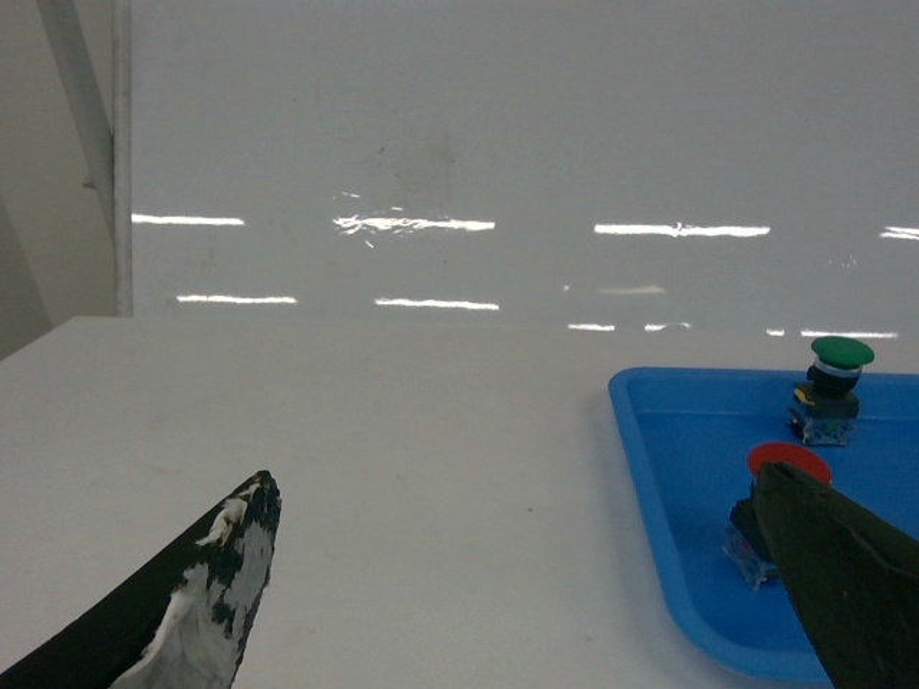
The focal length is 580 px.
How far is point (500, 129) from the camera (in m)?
0.61
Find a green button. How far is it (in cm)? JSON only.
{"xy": [840, 352], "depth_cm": 39.8}
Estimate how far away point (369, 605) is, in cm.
31.6
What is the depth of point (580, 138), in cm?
60.9
